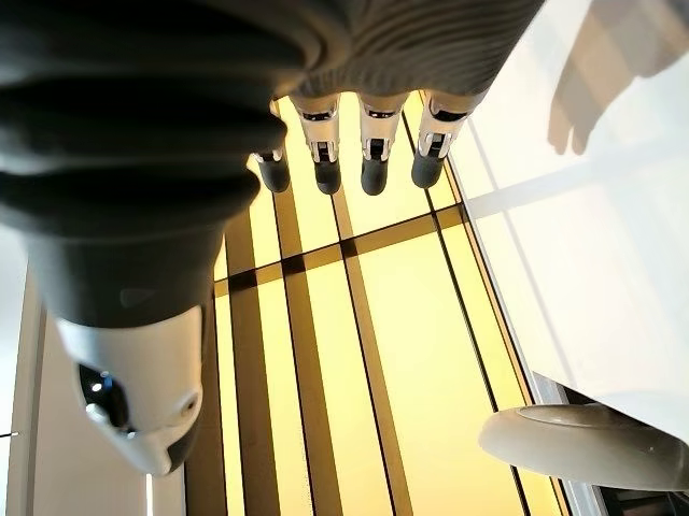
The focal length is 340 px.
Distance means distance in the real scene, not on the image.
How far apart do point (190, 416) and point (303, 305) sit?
85.1cm

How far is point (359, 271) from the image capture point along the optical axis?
0.906 m

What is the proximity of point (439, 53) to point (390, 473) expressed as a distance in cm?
90.3

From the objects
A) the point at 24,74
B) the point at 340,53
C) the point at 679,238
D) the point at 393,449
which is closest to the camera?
the point at 24,74

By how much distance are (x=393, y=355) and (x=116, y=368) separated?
821 millimetres

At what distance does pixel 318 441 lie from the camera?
0.858 m

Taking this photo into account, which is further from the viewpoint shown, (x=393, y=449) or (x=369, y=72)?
(x=393, y=449)

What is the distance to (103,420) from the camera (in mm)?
72

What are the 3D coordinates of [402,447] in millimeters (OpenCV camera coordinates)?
(174, 411, 806)

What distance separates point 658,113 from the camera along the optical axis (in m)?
0.117

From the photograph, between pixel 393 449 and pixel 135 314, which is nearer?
pixel 135 314

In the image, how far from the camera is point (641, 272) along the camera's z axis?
157 mm

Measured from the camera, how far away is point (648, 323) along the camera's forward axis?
0.162 m

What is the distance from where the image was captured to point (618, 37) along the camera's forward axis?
124 mm

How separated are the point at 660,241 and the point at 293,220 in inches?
34.84

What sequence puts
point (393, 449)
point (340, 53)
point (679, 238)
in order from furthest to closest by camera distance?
point (393, 449)
point (679, 238)
point (340, 53)

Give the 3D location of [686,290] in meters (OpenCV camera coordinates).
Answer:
(0.137, 0.006, 0.128)

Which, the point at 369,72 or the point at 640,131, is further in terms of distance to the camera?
the point at 640,131

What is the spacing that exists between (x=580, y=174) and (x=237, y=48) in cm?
20.9

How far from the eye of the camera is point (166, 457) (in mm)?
83

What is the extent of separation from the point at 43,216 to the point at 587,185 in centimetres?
23.2

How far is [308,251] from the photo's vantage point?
0.948 metres

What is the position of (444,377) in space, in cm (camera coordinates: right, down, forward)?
(27.2, 24.3, 80.0)
